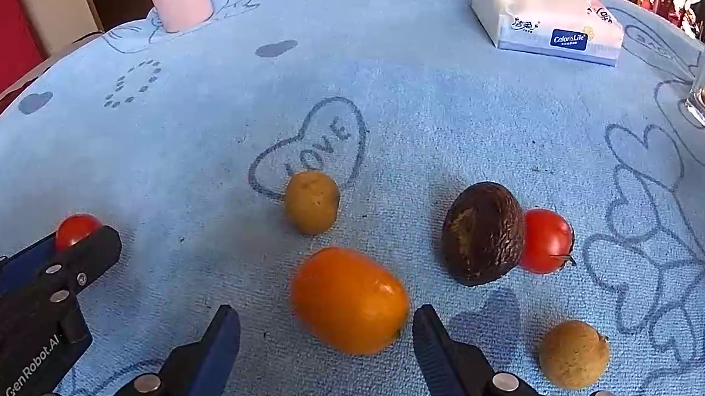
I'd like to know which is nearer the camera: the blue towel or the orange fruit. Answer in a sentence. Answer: Out of the blue towel and the orange fruit, closest to the camera is the orange fruit.
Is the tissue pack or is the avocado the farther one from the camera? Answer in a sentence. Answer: Between the tissue pack and the avocado, the one lying at greater depth is the tissue pack.
